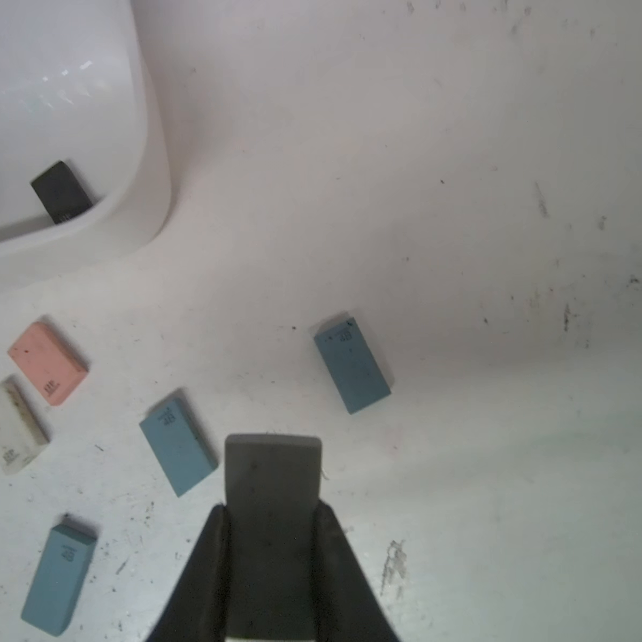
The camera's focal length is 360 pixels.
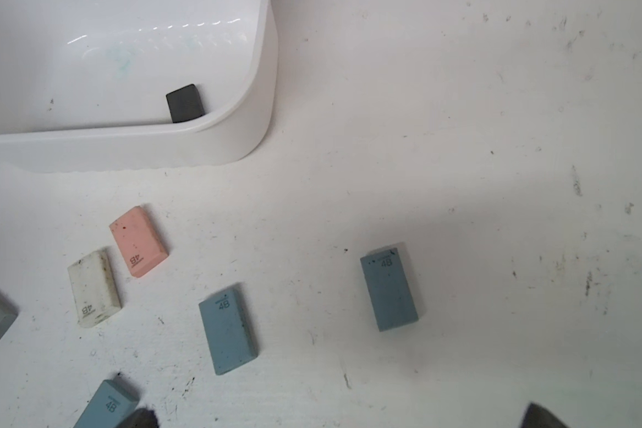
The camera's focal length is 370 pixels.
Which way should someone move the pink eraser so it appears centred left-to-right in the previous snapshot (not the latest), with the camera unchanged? right
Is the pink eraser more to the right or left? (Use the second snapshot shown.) left
